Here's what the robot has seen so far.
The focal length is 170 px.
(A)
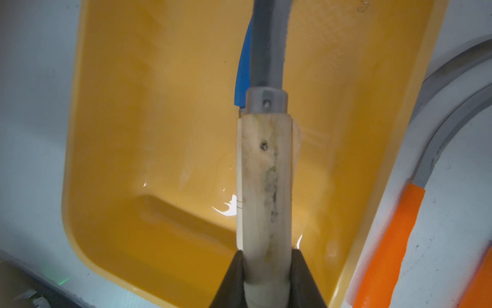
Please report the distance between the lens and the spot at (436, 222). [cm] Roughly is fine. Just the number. 16
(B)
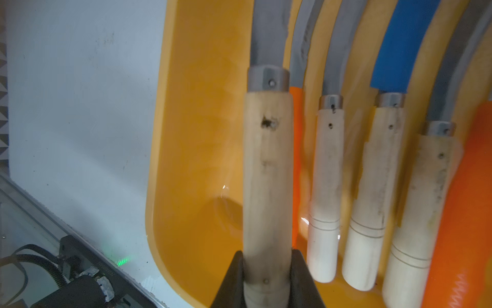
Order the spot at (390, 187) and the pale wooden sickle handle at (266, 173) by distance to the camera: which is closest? pale wooden sickle handle at (266, 173)
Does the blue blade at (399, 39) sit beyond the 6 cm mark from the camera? yes
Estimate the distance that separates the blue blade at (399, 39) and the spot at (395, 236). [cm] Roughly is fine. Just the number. 13
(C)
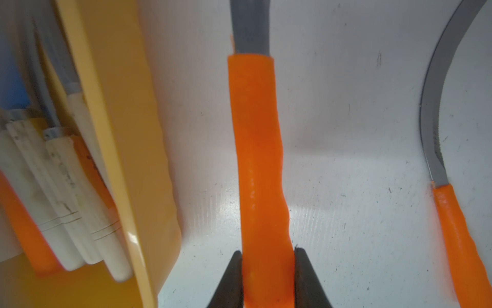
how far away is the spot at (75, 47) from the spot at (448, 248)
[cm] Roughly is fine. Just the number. 29
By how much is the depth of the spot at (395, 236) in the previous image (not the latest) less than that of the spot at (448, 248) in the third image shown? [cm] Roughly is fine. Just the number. 2
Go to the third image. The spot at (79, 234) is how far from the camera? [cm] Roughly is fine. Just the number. 15
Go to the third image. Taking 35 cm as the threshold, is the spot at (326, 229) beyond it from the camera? no
